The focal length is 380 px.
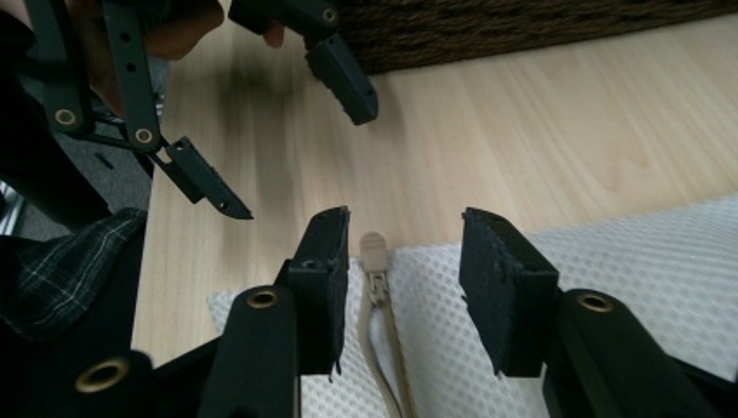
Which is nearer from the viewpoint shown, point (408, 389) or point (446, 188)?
point (408, 389)

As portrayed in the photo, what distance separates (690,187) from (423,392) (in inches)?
6.26

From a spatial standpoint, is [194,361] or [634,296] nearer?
[194,361]

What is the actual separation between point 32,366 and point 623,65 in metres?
0.395

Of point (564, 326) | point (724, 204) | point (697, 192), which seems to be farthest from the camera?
point (697, 192)

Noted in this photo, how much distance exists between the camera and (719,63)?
0.212 m

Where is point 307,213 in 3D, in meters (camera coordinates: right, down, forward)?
(-0.031, 0.002, 0.193)

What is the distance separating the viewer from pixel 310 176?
8.04 inches

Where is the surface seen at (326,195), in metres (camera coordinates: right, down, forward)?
(-0.022, -0.007, 0.197)

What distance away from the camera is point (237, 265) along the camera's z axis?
184mm

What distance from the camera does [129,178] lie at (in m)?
1.095

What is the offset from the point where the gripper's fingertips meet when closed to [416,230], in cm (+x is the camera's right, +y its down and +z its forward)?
(1.4, 0.4, 7.0)

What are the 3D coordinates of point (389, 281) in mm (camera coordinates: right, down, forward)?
(8, 29, 154)

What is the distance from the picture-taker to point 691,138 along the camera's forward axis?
19.0cm

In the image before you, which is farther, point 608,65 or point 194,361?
point 608,65

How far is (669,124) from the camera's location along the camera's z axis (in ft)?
0.643

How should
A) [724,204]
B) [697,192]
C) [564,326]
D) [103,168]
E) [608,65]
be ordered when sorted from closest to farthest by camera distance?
1. [564,326]
2. [724,204]
3. [697,192]
4. [608,65]
5. [103,168]

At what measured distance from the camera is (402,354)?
0.466ft

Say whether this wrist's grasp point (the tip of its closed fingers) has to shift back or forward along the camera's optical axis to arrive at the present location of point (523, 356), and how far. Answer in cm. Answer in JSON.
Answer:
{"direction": "back", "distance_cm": 3.7}

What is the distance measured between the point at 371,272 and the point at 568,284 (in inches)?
2.96

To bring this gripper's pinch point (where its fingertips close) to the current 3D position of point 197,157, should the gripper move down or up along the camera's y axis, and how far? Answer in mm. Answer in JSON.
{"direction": "up", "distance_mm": 25}

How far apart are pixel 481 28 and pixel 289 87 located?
0.119 m

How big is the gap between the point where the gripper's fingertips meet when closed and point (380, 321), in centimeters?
4.8

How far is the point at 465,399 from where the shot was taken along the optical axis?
0.131 m

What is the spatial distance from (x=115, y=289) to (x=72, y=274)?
0.135 ft

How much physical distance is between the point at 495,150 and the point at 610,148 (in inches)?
2.26

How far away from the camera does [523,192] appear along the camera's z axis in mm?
186
